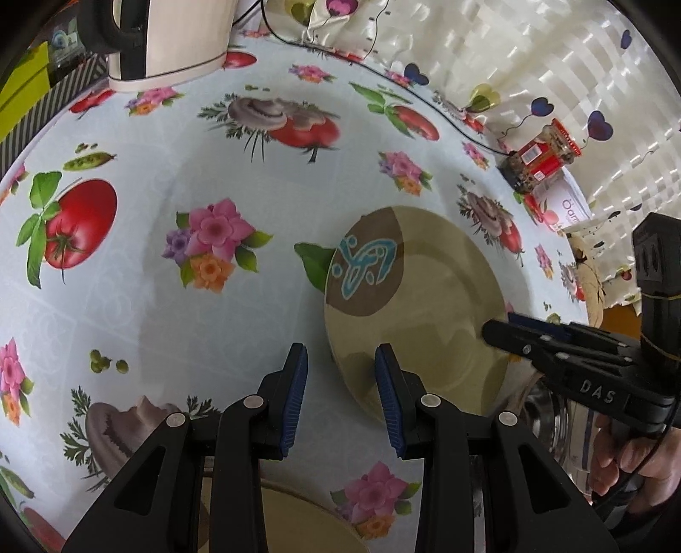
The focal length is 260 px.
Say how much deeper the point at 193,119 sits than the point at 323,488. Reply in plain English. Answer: About 4.5 centimetres.
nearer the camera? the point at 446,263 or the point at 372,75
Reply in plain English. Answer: It looks like the point at 446,263 is nearer.
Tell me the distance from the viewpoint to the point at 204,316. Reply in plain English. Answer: About 11.7 centimetres.
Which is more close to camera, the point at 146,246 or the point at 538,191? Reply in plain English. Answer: It's the point at 146,246.
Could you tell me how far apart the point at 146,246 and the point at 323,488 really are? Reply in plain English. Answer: Estimated: 16.1 centimetres.
